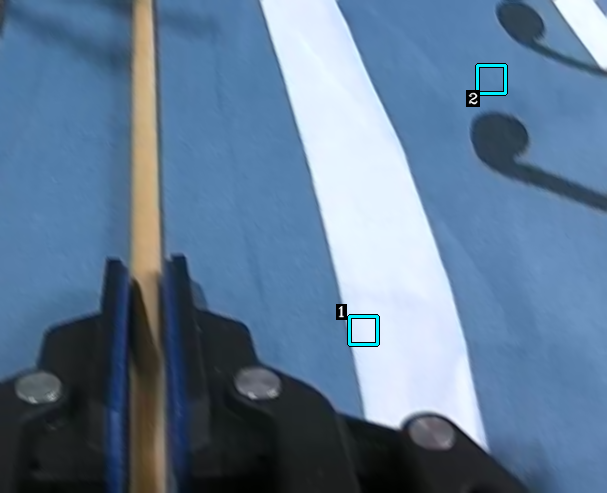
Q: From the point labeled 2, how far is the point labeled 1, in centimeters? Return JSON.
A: {"answer_cm": 10.3}
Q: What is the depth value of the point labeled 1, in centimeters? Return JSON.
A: {"answer_cm": 13.6}
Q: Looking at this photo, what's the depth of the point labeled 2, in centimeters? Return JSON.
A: {"answer_cm": 18.5}
